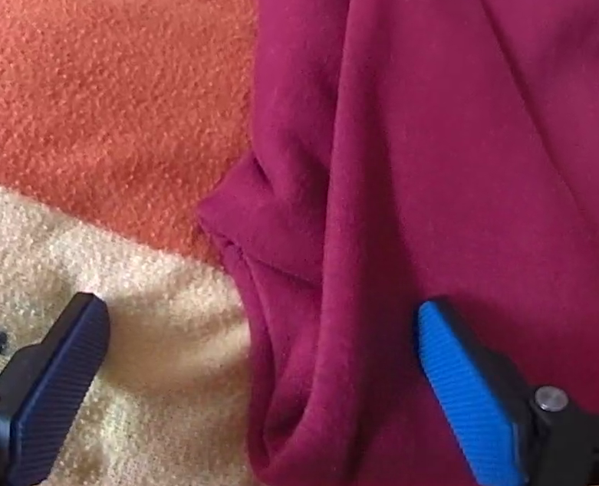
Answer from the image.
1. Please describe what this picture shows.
A robotic or hand-held gripper with two blue-padded fingers is positioned above a folded magenta cloth item lying on an orange and cream textile surface.
2. How far apart are point (55, 405) and point (90, 200) in real space, point to point?
Approximately 2.4 in.
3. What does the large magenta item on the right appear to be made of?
Soft fabric
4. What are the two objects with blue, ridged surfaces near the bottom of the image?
Gripper fingers
